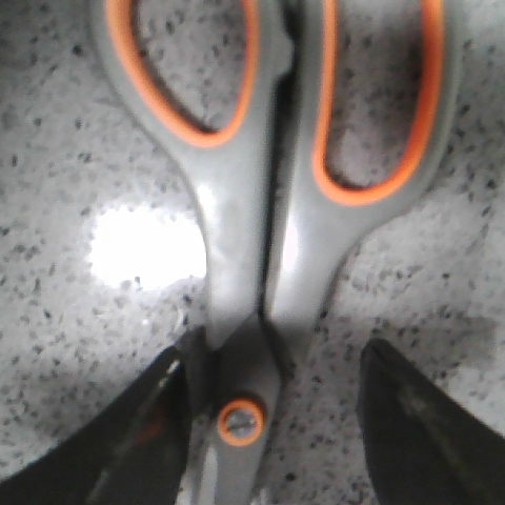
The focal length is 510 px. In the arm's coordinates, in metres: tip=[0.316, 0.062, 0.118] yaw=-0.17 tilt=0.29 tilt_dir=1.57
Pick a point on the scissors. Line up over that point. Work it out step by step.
Scissors: pixel (279, 244)
Where the gripper would land: (285, 379)
Error right in the image ≈ 0.000 m
Error up in the image ≈ 0.031 m
Image right, in the arm's axes = (cos(yaw), sin(yaw)) = (cos(-0.17), sin(-0.17)) = (0.986, -0.169)
Image up, in the arm's axes = (-sin(yaw), cos(yaw)) = (0.169, 0.986)
Move = error right × image right + error up × image up = 0.000 × (0.986, -0.169) + 0.031 × (0.169, 0.986) = (0.005, 0.031) m
New position = tip + move = (0.316, 0.062) + (0.005, 0.031) = (0.321, 0.093) m
Distance to move = √(0.005² + 0.031²) = 0.031 m
Lined up before moving (within 0.02 m)? 0.031 ≥ 0.02, so no
